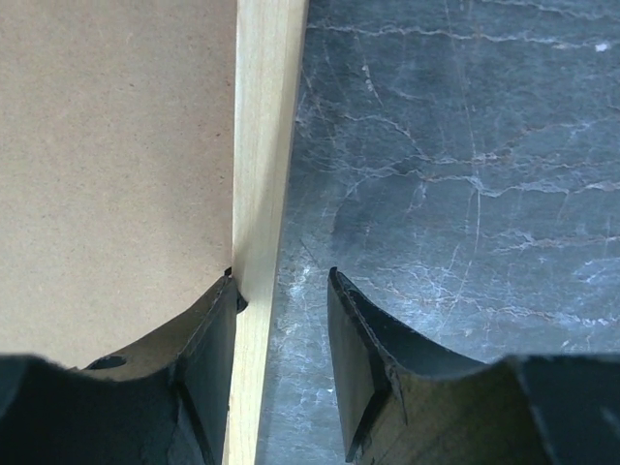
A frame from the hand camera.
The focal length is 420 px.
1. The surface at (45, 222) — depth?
approximately 14.6 cm
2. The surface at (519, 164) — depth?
approximately 12.8 cm
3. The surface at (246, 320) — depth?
approximately 16.6 cm
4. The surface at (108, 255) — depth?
approximately 15.4 cm
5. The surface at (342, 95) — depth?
approximately 11.8 cm
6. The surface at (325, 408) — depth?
approximately 22.4 cm
